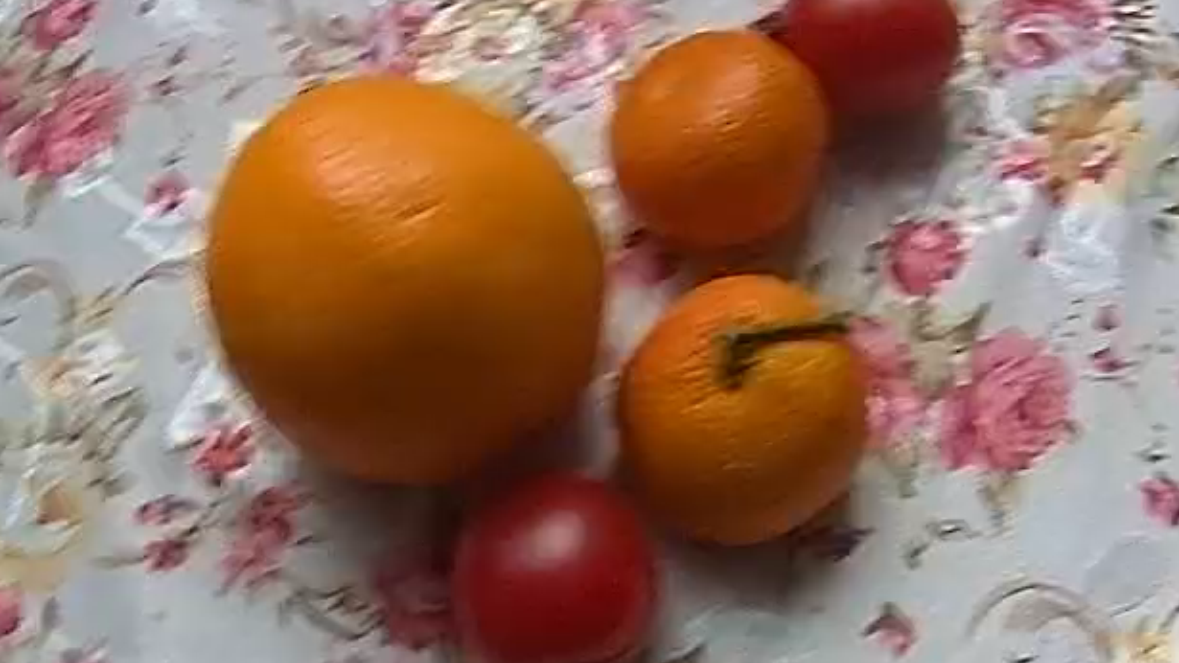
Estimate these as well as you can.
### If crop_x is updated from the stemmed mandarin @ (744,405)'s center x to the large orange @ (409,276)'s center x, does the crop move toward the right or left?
left

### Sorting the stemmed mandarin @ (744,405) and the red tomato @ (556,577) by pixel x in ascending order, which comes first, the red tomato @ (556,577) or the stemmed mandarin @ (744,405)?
the red tomato

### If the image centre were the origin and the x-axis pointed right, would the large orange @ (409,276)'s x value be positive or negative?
negative

